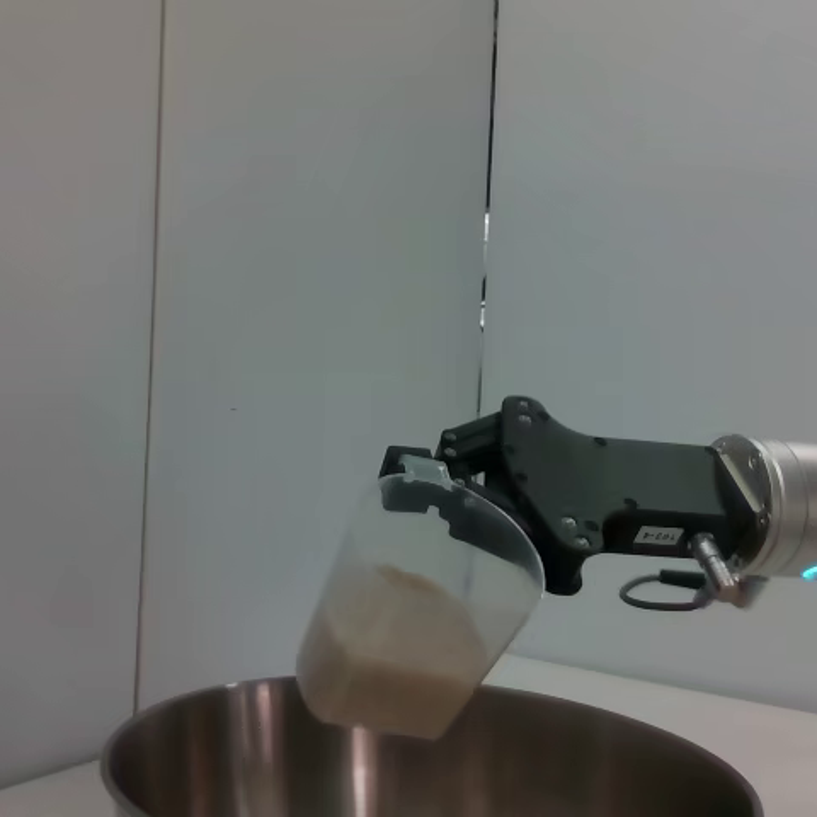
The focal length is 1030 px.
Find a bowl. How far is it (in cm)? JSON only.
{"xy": [434, 758], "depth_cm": 47.1}
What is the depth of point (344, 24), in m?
0.825
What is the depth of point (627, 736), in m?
0.424
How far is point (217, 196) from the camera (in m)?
0.714
